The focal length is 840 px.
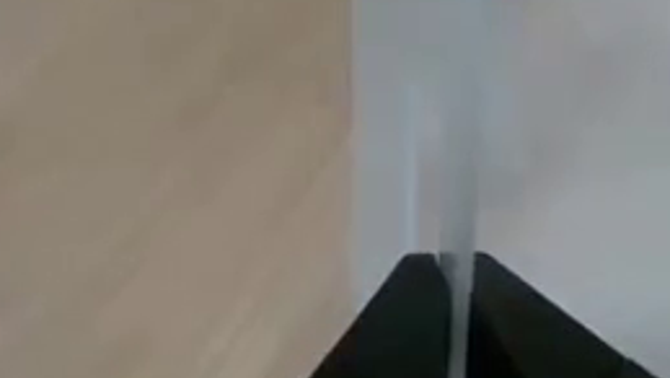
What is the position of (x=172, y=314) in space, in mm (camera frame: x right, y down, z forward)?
(-38, 29, 200)

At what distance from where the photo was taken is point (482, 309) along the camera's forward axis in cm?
8.7

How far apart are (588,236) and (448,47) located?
0.074m

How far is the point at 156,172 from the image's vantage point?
0.193 metres

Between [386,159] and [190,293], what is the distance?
2.66 inches

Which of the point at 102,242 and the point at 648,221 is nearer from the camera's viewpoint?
the point at 102,242

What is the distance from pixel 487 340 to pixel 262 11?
0.460 ft

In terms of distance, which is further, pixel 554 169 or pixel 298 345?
pixel 554 169

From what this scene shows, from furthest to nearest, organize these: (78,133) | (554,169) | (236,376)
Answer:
(554,169) → (236,376) → (78,133)

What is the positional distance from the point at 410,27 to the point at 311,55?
0.032 m

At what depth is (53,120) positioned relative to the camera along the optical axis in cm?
17.7

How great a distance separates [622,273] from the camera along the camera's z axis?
261mm

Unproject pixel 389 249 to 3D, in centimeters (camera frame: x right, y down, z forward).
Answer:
(1.6, 1.7, 23.9)

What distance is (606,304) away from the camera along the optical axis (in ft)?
0.859

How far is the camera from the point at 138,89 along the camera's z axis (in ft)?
0.616

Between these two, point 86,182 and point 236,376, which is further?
point 236,376

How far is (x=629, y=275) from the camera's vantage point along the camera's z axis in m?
0.262

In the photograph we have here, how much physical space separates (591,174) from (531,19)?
51 millimetres

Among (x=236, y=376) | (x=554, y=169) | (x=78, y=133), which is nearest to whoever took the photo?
(x=78, y=133)

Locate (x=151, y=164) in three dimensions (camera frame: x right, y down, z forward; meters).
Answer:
(-0.042, -0.006, 0.192)

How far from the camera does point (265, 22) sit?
20.6 cm

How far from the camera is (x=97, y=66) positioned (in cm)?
18.1

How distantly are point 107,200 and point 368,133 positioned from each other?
3.01 inches
